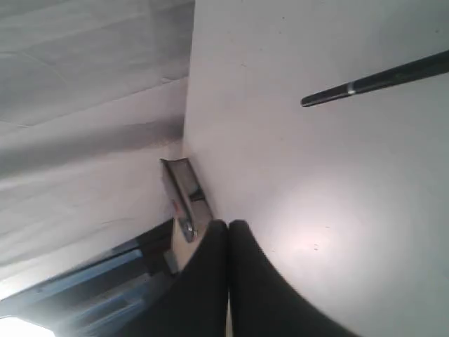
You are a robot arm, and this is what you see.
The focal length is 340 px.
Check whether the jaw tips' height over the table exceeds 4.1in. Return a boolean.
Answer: True
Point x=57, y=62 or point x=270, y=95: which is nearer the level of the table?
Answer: Point x=270, y=95
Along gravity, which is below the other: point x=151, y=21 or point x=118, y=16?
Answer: Point x=151, y=21
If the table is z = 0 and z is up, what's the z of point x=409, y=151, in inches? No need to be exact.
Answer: 0in
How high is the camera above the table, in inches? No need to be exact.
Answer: 8in
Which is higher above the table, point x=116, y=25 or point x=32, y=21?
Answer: Point x=32, y=21
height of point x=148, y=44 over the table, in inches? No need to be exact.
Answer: 2in
